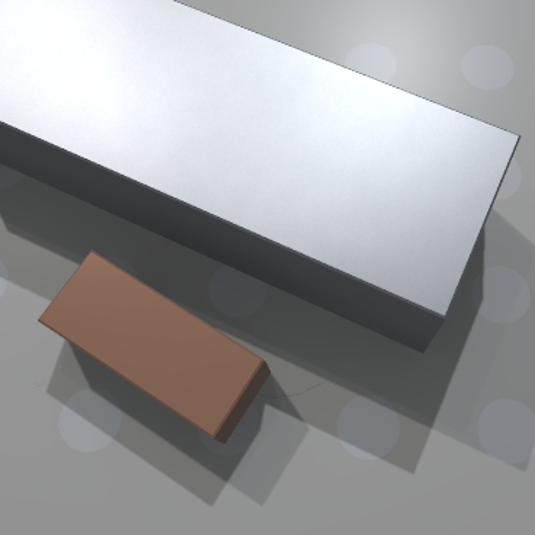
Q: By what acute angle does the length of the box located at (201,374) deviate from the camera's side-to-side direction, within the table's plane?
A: ~33°
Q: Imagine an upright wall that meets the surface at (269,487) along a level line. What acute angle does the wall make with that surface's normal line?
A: ~0°
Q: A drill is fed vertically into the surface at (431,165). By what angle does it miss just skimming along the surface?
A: ~90°
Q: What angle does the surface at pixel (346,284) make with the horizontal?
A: ~89°
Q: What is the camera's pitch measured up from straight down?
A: ~18°
